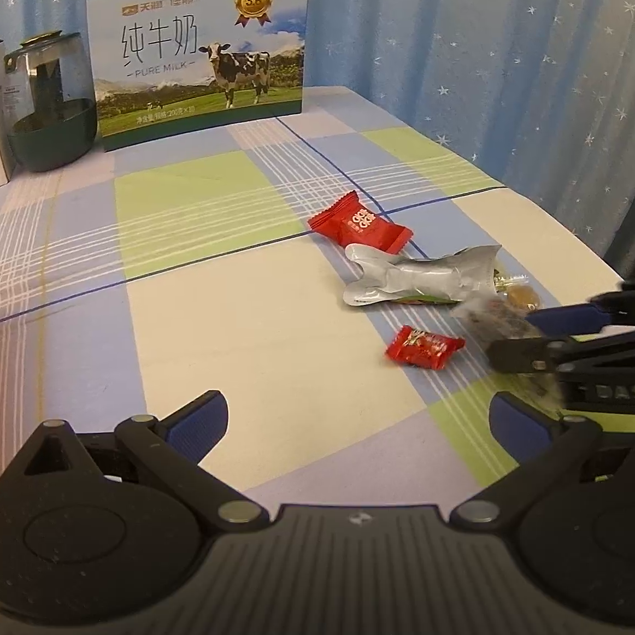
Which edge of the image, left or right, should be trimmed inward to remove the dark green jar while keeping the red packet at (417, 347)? left
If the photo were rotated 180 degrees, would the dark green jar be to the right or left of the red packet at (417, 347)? right
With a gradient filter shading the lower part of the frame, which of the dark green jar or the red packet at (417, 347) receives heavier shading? the red packet
